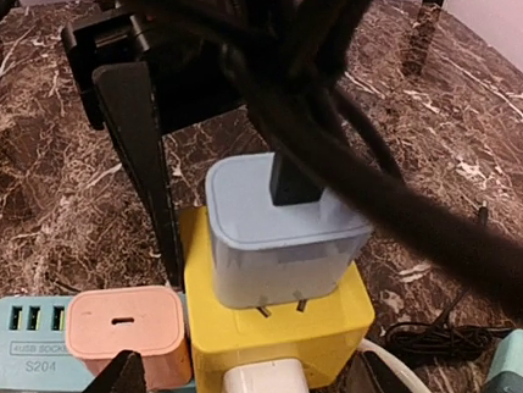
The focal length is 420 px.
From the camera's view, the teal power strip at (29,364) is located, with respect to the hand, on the left.
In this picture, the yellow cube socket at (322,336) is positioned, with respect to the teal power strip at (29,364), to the right.
